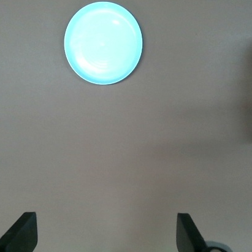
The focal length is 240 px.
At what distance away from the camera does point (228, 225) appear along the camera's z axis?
656 millimetres

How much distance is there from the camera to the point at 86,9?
0.56 m

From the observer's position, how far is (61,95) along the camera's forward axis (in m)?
0.61

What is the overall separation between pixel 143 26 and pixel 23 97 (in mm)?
349

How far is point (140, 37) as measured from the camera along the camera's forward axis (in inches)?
22.22

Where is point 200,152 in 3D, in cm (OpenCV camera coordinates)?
(19.6, 7.1, 62.3)

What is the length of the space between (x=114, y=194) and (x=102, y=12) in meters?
0.46

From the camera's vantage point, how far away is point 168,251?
676mm

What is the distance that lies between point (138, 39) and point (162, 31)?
0.204 ft

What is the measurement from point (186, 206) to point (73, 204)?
1.035ft

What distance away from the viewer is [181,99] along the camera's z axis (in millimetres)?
600

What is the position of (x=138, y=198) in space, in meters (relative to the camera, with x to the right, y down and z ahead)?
(0.036, 0.202, 0.650)

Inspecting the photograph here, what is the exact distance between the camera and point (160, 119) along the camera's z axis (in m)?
0.61

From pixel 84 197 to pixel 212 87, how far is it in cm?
44.6

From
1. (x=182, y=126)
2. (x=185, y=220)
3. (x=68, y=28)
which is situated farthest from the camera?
(x=182, y=126)

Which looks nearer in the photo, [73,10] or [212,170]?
[73,10]

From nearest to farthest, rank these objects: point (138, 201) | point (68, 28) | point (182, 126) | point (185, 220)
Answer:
point (185, 220)
point (68, 28)
point (182, 126)
point (138, 201)

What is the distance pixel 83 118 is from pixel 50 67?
0.15 metres

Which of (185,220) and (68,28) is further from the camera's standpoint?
(68,28)

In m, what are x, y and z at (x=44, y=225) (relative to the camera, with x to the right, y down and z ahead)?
(-0.238, 0.292, 0.674)

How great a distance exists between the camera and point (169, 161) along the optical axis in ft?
2.06

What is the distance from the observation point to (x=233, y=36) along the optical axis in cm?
57.1

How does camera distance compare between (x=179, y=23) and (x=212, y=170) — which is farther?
(x=212, y=170)
